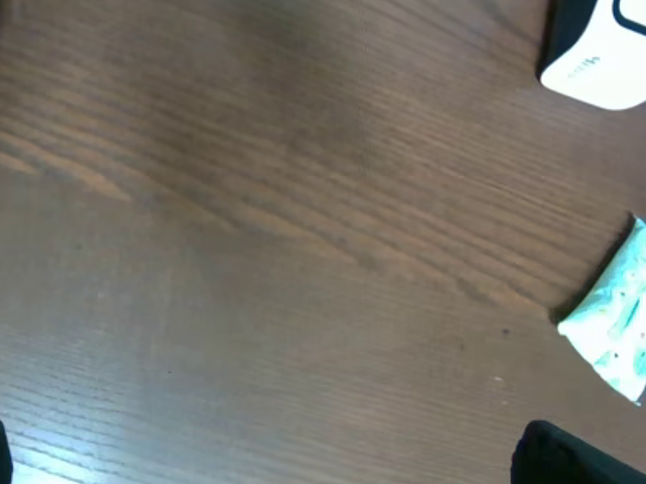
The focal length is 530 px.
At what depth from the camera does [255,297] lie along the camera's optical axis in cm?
36.0

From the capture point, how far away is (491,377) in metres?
0.41

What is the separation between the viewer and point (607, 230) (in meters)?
0.47

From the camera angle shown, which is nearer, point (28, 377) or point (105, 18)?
point (28, 377)

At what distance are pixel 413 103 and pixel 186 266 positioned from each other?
21.3 centimetres

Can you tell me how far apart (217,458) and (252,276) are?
0.405ft

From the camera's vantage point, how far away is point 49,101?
32.8cm

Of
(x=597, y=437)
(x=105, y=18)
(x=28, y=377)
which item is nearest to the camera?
(x=28, y=377)

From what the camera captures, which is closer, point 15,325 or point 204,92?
point 15,325

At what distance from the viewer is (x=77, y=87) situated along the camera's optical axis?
1.100 feet

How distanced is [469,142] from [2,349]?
0.36 m

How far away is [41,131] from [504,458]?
40.5cm

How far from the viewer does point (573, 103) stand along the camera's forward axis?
0.47 m

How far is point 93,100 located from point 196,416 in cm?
22.0

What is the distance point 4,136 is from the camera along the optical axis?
1.036 feet

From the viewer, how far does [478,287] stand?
0.42m

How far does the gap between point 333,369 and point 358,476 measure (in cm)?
7.7

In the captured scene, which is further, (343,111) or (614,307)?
(614,307)

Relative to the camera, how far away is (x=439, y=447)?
394 millimetres

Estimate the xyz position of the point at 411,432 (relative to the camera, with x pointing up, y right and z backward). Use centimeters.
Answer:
(-13.8, 6.3, -38.8)

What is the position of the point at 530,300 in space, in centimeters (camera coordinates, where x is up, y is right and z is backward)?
(-4.7, 16.1, -43.5)

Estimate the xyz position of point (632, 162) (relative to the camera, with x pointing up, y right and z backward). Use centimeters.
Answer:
(6.7, 26.0, -48.5)

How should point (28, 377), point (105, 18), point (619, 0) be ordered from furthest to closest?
1. point (619, 0)
2. point (105, 18)
3. point (28, 377)
